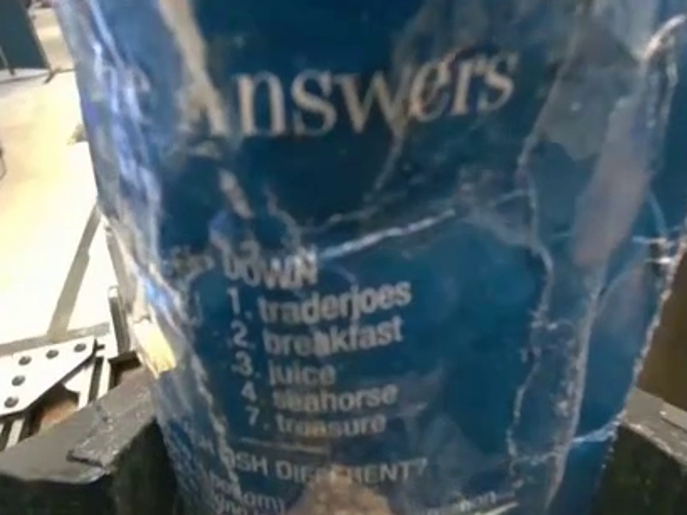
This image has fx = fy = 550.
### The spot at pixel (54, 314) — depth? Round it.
1.8 meters

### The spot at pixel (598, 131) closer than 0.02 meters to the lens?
No

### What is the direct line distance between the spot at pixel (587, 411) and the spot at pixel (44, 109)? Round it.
4.0 meters

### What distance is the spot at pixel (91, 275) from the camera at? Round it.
1.9 meters

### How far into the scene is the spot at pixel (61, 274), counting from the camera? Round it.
2.0 meters

